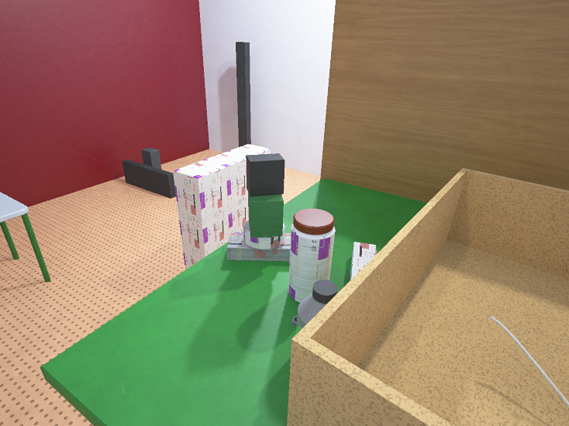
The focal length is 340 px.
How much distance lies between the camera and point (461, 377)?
1.495 feet

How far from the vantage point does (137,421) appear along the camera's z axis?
1.284 feet

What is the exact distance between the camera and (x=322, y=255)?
528 mm

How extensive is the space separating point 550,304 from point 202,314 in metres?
0.599

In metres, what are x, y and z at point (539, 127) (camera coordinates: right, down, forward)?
(0.576, -0.192, 0.768)

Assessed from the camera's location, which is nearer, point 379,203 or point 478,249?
point 478,249

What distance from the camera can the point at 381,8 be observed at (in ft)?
2.774

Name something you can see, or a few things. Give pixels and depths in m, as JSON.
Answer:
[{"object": "box", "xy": [265, 174], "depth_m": 0.611}, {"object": "jar", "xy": [310, 251], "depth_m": 0.520}]

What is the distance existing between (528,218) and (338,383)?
598 mm

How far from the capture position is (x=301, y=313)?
0.425m

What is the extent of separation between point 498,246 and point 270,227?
486 mm

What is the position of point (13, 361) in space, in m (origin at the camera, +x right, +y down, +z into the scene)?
(-1.159, 0.636, 1.436)

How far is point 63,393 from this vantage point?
437mm

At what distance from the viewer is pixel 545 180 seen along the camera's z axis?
80.0 centimetres

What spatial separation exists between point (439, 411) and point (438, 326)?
150 mm

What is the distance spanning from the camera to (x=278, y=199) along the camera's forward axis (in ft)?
2.025

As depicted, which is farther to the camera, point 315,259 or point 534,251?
point 534,251
